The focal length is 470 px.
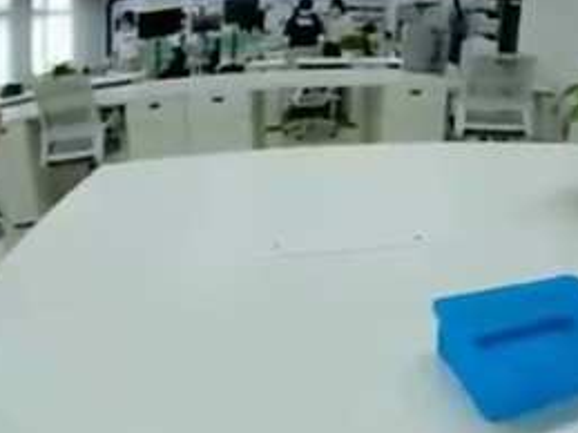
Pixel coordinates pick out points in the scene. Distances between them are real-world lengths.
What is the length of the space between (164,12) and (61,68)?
4.466 ft

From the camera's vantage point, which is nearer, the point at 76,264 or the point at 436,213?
the point at 76,264

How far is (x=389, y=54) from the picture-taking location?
198.83 inches

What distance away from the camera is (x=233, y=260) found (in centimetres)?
63.2

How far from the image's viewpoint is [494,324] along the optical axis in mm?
416

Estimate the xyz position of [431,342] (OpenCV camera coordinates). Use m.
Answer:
(0.135, 0.124, 0.431)

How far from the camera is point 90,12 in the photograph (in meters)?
5.546

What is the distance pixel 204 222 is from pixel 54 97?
245.1cm

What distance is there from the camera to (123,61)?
17.263 feet

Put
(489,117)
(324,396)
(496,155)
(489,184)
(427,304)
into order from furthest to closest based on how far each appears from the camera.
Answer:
(489,117)
(496,155)
(489,184)
(427,304)
(324,396)

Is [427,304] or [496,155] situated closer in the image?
[427,304]

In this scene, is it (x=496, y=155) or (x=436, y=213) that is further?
(x=496, y=155)

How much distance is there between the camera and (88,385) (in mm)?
415

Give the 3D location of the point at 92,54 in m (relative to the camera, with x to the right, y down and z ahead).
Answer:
(-2.752, -2.082, 5.669)

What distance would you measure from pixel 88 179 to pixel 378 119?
2.110 metres

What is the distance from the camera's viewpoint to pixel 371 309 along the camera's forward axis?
49.7cm

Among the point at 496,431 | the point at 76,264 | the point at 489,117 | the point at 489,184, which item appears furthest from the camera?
the point at 489,117

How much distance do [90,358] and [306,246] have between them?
328mm

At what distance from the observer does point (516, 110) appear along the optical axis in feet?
8.718

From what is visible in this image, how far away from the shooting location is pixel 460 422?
1.082 feet

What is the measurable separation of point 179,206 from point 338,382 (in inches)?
21.14

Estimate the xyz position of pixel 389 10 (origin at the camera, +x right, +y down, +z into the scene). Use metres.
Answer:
(1.052, -2.456, 5.131)

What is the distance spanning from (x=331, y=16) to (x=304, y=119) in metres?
1.439
